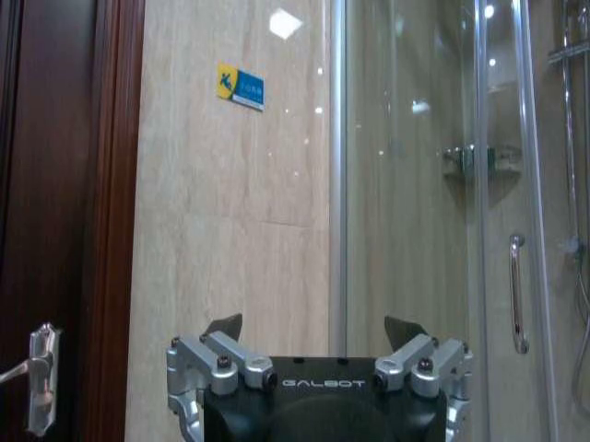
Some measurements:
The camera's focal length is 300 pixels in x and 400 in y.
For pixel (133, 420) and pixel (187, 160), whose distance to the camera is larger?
pixel (187, 160)
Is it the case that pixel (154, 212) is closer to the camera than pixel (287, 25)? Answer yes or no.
yes
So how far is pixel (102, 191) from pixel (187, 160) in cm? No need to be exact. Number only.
16
